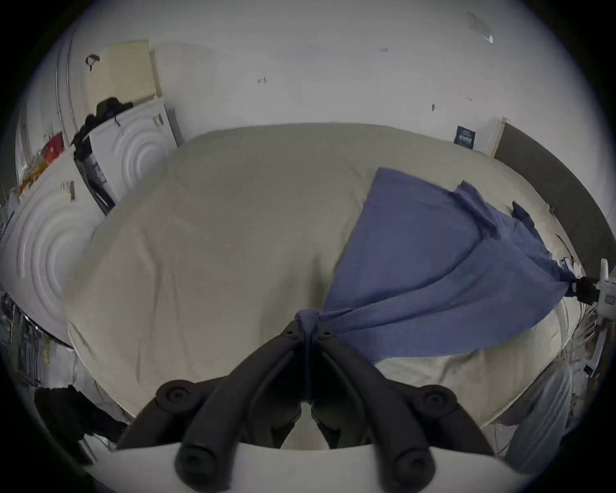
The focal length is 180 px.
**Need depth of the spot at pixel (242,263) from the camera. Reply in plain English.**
Estimated at 23.8 centimeters.

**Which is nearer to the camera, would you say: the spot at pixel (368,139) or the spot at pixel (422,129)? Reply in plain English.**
The spot at pixel (368,139) is in front.

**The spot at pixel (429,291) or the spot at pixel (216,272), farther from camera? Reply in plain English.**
The spot at pixel (216,272) is more distant.

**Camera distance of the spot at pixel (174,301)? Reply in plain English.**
20.0 centimeters.

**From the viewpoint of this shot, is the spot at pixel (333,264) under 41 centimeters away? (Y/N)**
Y

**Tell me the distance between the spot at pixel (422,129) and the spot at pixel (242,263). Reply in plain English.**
roughly 120.9 centimeters

